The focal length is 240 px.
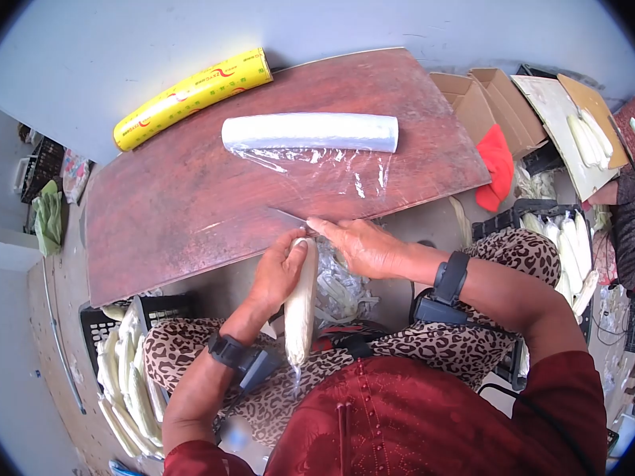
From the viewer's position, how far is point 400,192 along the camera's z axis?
386 millimetres

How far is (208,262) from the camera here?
1.328 ft

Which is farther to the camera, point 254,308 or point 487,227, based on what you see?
point 487,227

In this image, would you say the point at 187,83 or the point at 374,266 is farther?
the point at 187,83

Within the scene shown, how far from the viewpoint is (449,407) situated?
168mm

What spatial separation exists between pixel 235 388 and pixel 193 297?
492 mm

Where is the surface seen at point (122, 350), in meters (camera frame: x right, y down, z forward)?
(-0.492, 0.279, 0.415)

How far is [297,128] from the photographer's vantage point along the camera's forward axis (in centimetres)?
37.1

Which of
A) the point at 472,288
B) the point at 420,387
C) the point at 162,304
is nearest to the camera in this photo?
the point at 420,387

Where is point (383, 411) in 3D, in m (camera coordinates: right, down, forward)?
(0.072, 0.187, 0.208)

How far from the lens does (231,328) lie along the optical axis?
270mm

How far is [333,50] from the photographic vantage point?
0.470m

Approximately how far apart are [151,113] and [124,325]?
22.19 inches

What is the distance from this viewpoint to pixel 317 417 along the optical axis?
223mm

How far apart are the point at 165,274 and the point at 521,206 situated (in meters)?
0.768

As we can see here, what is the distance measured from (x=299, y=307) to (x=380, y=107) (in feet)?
1.276

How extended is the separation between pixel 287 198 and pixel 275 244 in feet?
0.333

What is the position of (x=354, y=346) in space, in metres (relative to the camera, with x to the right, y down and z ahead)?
(0.063, 0.180, 0.376)

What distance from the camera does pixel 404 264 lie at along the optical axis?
282 millimetres

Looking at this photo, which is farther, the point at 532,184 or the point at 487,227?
the point at 532,184

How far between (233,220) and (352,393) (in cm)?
33.3

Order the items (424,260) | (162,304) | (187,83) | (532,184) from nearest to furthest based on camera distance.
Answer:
(424,260), (187,83), (162,304), (532,184)

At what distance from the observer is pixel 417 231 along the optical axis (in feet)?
2.136
